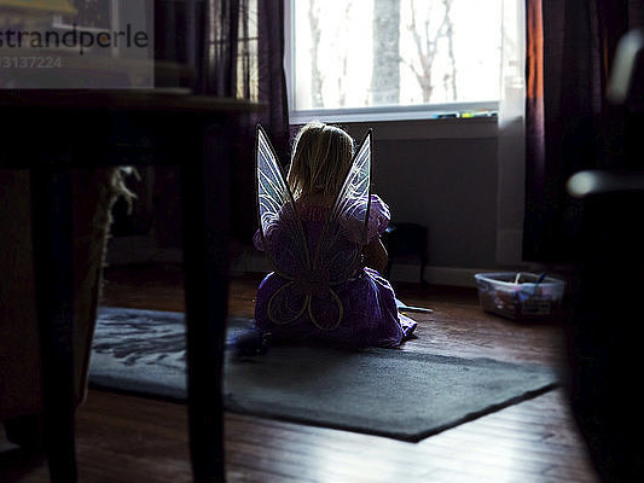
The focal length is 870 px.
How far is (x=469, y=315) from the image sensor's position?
128 inches

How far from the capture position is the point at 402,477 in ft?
4.89

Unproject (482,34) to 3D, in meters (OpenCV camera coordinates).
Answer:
(0.75, -0.97, 4.09)

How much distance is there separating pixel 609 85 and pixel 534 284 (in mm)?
937

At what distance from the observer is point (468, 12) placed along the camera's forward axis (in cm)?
410

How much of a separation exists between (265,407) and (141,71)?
0.96m

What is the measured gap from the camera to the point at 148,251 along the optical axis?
5.16m

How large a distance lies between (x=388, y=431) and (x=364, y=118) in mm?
2782

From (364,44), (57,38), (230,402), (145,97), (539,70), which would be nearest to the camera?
(145,97)

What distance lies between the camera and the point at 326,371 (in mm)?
2307

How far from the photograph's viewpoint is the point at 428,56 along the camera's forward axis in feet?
14.0

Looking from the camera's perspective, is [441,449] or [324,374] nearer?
[441,449]

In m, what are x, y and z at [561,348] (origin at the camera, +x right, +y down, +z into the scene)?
(0.73, 0.33, 2.65)

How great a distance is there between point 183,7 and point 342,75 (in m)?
0.93

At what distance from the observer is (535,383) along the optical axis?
7.08ft

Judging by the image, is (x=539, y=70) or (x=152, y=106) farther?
(x=539, y=70)

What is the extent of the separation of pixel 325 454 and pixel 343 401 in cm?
38

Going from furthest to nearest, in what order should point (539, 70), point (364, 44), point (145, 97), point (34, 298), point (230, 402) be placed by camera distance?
1. point (364, 44)
2. point (539, 70)
3. point (230, 402)
4. point (34, 298)
5. point (145, 97)

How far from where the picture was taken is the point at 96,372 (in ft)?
7.64

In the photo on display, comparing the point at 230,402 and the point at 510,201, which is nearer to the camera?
the point at 230,402

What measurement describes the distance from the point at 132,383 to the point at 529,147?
215 centimetres

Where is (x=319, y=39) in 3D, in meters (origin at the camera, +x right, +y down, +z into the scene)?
(-0.01, -1.06, 4.56)

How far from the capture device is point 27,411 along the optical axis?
1.68 metres
